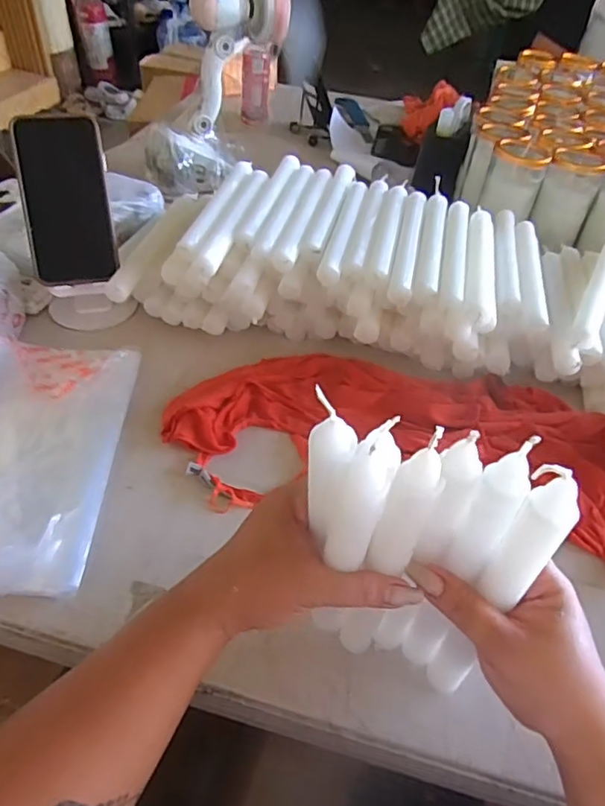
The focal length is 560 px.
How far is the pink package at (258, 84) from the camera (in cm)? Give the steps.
Edge pixels: (257, 46), (251, 123)
Real size across the line of sight ≈ 14.3 cm
Apparent size = √((257 - 251)² + (123 - 46)²) = 77 px
Distance from the camera = focal length · real size / apparent size = 560 · 14.3 / 77 = 104.0 cm
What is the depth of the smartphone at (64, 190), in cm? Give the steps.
Edge pixels: (52, 114), (77, 285)
Real size across the line of sight ≈ 16.9 cm
Apparent size = √((77 - 52)² + (285 - 114)²) = 173 px
Distance from the camera = focal length · real size / apparent size = 560 · 16.9 / 173 = 54.7 cm
